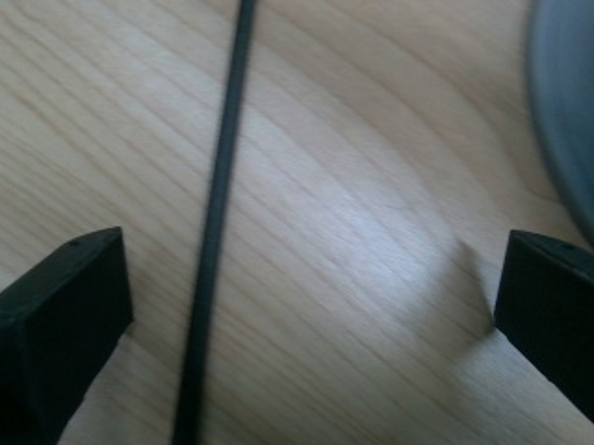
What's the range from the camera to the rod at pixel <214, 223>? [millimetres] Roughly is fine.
101mm
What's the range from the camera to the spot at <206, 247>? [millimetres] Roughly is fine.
100mm
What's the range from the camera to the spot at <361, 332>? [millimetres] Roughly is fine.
100mm
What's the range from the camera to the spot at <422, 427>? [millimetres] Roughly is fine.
97mm
